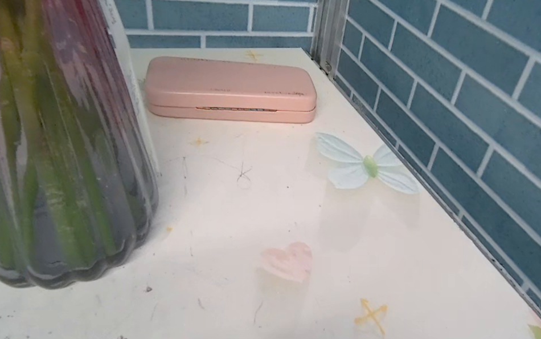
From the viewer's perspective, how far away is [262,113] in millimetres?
409

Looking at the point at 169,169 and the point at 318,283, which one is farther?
the point at 169,169

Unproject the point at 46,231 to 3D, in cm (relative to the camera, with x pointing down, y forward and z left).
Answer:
(3.0, 22.3, 11.3)

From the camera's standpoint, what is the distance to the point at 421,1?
1.340ft

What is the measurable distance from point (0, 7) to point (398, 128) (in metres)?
0.410

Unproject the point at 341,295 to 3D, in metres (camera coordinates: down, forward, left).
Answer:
(0.081, 0.261, -0.051)

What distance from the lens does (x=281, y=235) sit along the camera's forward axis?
29.8 centimetres

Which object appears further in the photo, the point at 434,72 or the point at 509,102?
the point at 434,72

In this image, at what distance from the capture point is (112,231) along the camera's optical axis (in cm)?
24.4

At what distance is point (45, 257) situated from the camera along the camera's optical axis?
0.231 meters

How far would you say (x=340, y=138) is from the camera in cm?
40.8

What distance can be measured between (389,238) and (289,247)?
3.34 inches

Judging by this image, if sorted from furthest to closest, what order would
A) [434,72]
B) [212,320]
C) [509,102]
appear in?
[434,72] > [509,102] > [212,320]

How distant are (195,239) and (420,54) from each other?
12.35 inches

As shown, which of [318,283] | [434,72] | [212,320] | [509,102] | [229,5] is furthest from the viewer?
[229,5]

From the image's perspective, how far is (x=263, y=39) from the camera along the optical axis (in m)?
0.569

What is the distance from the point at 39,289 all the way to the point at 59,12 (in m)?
0.152

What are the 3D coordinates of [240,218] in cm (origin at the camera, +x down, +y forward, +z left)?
(3.6, 30.8, 2.0)

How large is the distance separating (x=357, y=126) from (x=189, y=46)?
253mm

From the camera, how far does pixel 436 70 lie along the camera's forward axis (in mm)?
400

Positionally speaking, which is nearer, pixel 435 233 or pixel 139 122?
pixel 139 122

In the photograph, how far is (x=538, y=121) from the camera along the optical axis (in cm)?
28.5

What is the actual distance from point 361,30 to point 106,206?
0.419m
